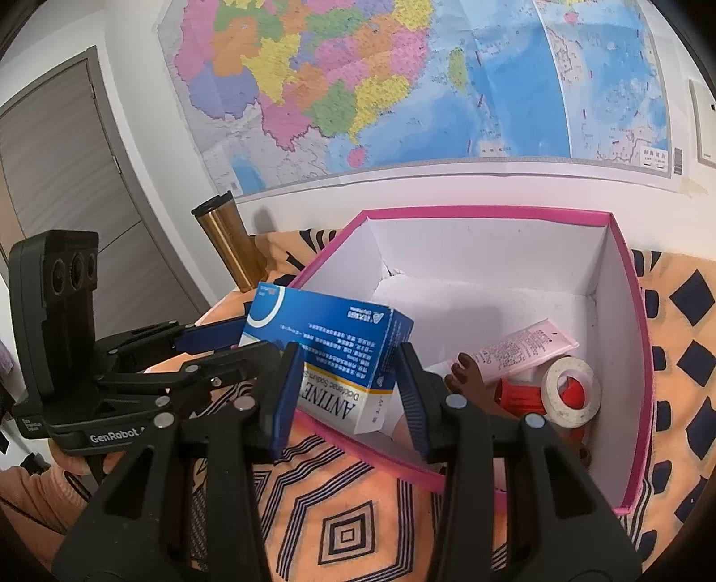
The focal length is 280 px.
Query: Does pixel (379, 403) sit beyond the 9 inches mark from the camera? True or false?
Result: False.
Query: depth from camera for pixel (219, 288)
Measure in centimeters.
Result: Looks like 126.6 centimeters.
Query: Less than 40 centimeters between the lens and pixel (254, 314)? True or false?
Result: True.
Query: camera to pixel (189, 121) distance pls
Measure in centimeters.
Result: It's 54.5 centimeters away.
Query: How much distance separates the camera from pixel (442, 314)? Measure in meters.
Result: About 0.297 meters.
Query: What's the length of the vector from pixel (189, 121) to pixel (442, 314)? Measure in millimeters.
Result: It's about 733 millimeters.
